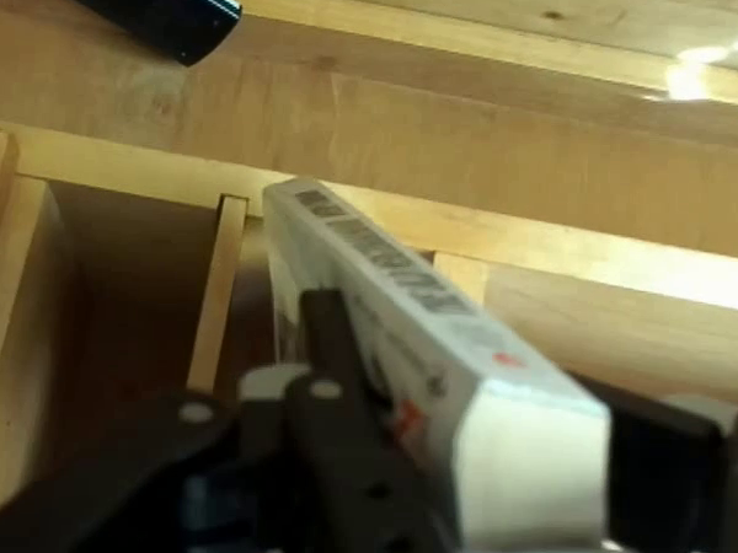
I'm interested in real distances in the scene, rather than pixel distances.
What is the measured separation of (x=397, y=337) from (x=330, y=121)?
34.4 cm

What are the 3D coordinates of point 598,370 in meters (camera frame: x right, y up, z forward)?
(0.096, -0.040, 0.410)

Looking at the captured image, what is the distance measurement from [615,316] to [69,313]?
210 mm

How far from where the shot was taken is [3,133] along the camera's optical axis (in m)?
0.269

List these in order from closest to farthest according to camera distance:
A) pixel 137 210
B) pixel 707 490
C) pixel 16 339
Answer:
pixel 707 490 < pixel 16 339 < pixel 137 210

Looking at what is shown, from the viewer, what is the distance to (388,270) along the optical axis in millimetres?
159

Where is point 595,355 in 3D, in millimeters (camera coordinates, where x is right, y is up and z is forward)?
(91, -32, 391)

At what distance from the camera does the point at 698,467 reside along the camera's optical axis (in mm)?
125

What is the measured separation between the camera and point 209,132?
0.456 metres

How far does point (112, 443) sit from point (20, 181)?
0.199 m

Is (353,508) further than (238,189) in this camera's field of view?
No

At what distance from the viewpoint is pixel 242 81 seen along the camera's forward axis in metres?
0.467

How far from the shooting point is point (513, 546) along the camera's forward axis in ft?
0.377

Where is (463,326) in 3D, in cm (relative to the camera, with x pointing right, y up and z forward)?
(1.3, -0.7, 13.4)

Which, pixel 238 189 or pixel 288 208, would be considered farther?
pixel 238 189

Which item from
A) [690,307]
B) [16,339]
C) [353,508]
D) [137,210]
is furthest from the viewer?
[690,307]

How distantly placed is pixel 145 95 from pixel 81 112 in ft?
0.113

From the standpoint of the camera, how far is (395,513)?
9.5cm

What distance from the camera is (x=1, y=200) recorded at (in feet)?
0.893

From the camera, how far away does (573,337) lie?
37.4 centimetres

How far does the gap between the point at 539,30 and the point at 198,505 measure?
15.30 inches

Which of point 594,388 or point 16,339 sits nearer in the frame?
point 594,388

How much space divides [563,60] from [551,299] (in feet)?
0.563
